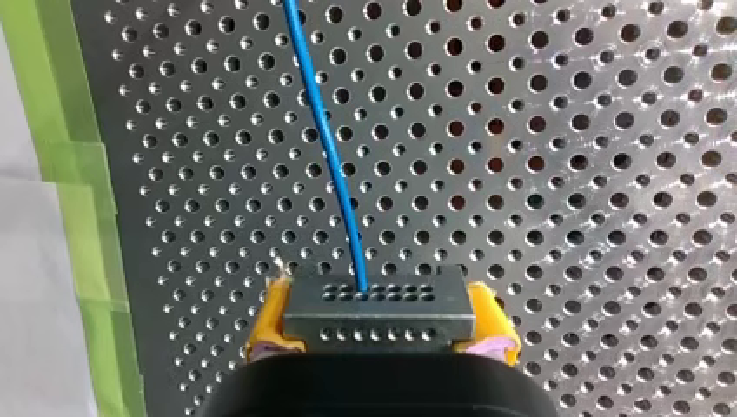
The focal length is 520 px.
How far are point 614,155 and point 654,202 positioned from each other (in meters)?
0.034

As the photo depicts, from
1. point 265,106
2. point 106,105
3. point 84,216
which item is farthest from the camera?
point 84,216

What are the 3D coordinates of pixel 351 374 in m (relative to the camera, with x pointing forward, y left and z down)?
(0.084, 0.003, 0.024)

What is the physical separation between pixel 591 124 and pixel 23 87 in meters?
0.330

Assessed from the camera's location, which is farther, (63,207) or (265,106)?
(63,207)

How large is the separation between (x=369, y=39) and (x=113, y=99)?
15.8 cm

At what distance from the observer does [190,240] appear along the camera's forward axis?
329mm

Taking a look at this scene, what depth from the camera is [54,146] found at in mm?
330

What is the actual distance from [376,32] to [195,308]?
0.210 m

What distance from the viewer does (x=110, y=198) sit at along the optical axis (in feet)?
1.091

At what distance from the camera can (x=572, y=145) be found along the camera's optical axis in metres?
0.264

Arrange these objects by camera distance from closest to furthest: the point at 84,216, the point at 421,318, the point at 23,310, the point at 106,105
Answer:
the point at 421,318
the point at 106,105
the point at 84,216
the point at 23,310

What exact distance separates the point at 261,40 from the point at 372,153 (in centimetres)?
8.5

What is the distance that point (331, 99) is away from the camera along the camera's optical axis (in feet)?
0.929

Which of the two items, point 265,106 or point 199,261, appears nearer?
point 265,106

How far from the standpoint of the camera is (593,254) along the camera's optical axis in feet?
0.919

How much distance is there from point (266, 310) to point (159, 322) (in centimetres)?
26.5

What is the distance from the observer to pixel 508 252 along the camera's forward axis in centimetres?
28.8

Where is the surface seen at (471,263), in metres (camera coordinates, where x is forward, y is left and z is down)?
(0.294, -0.057, 0.023)

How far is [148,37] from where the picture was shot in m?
0.294

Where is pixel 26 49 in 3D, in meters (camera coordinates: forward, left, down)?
(0.313, 0.206, -0.104)

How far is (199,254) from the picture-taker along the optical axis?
331mm

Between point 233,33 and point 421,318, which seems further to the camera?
point 233,33
